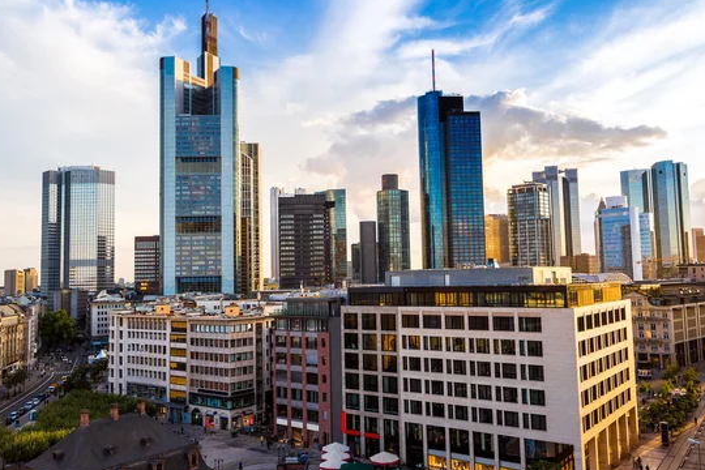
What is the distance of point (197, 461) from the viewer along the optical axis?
73311 millimetres

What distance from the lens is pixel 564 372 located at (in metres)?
77.3

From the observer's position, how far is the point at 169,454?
70.1 meters

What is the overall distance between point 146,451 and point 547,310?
174 ft

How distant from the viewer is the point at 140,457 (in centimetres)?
6755

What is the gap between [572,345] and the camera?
77436 millimetres

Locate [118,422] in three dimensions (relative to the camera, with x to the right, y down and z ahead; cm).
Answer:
(-2724, 2182, 6958)

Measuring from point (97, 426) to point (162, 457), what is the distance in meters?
8.17

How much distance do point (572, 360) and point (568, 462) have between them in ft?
42.4

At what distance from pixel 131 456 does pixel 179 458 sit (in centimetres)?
618

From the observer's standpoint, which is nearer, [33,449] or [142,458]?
[142,458]

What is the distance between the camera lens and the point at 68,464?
63.8 metres

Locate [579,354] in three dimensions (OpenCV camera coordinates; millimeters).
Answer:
(29851, 15758, 78139)

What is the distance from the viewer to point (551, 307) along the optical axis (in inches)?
3147

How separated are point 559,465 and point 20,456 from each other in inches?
2790

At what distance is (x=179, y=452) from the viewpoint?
71.4 m

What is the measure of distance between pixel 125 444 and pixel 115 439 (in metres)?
1.30

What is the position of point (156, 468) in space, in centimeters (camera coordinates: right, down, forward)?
(-2226, 2645, 6787)

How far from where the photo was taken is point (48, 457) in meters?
66.2
